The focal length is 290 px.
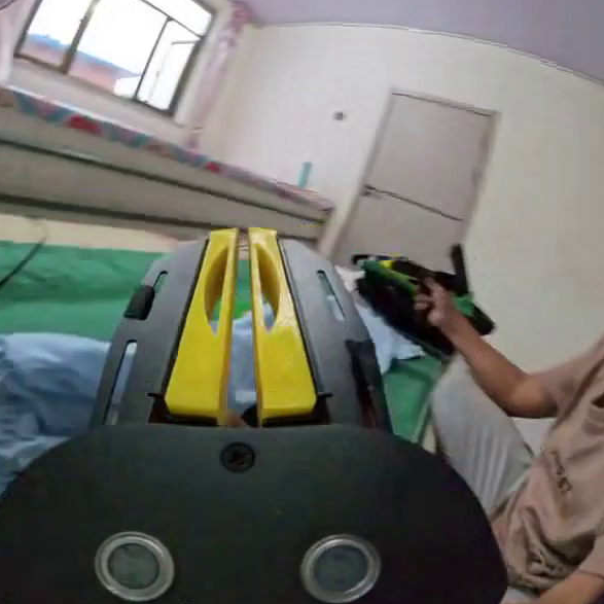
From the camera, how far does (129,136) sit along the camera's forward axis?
3.806ft

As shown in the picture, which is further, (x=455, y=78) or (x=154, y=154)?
(x=455, y=78)

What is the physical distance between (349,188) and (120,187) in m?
2.596

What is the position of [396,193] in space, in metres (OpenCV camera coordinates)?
(1.084, -1.136, 2.992)

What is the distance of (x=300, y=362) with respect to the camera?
78 mm

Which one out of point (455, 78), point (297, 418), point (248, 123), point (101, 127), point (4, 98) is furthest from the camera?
point (248, 123)

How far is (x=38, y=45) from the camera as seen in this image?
1.386 meters

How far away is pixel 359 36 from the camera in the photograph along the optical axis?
2815 millimetres

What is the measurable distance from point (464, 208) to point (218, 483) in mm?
3309

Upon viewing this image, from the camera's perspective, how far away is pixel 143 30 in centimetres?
225.8

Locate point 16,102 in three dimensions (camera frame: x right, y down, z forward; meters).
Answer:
(-1.216, -0.799, 0.618)

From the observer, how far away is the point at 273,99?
343.1 centimetres

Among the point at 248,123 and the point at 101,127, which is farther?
the point at 248,123

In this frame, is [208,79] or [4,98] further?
[208,79]

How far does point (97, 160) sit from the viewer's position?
110.2 cm

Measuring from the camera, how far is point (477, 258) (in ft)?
8.774

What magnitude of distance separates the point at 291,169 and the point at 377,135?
3.866ft

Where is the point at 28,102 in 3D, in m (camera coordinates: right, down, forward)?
(-1.183, -0.816, 0.660)

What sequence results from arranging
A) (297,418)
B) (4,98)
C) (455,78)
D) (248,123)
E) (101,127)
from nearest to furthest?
1. (297,418)
2. (4,98)
3. (101,127)
4. (455,78)
5. (248,123)

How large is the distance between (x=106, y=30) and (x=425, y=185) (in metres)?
4.350

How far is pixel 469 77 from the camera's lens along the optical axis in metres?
2.397

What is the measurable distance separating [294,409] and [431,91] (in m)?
3.809

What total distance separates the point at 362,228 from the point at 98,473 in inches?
132.85
